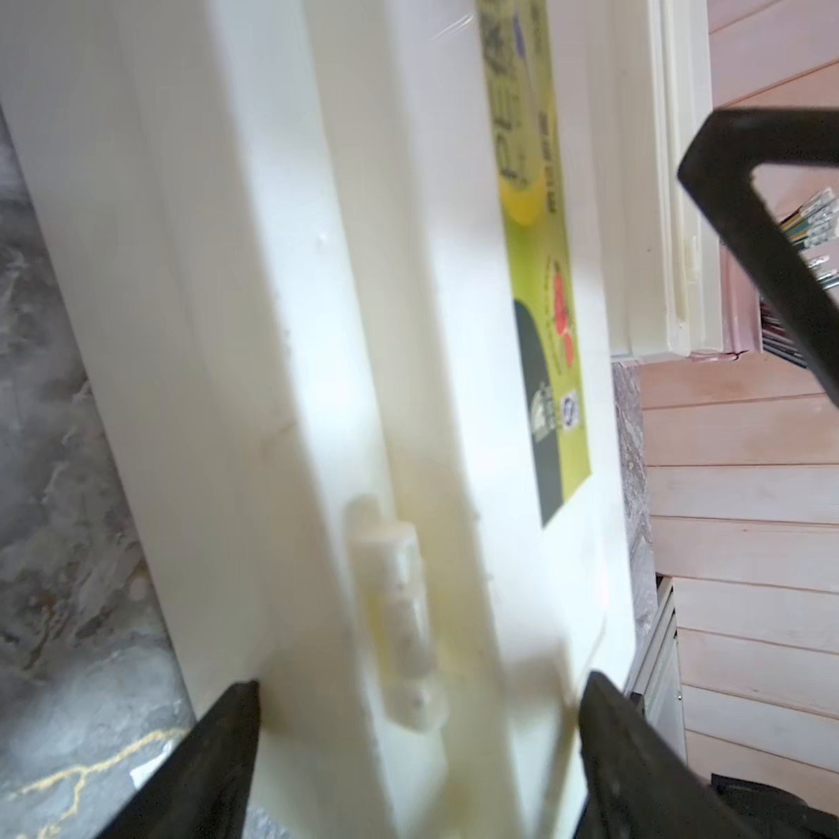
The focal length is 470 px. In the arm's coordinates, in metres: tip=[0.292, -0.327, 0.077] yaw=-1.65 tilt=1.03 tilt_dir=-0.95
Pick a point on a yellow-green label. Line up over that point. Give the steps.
Yellow-green label: at (523, 71)
Where the gripper would land: (416, 695)
Offset right in the picture ≈ -0.005 m, after correcting for the viewing angle (in raw pixels, the point is right of the landing spot)
Offset up in the picture ≈ 0.110 m
Picture right, in the arm's axes = (cos(yaw), sin(yaw)) = (cos(-1.65), sin(-1.65)) = (-0.079, -0.997)
Picture up, in the arm's axes = (-sin(yaw), cos(yaw)) = (0.997, -0.079)
Move = offset right × picture right + offset up × picture up = -0.005 × (-0.079, -0.997) + 0.110 × (0.997, -0.079) = (0.110, -0.004) m
Goal = tip + move = (0.292, -0.327) + (0.110, -0.004) = (0.402, -0.331) m
Length of the move = √(0.110² + (-0.004)²) = 0.110 m
Already lined up (within 0.02 m)? 0.110 ≥ 0.02, so no
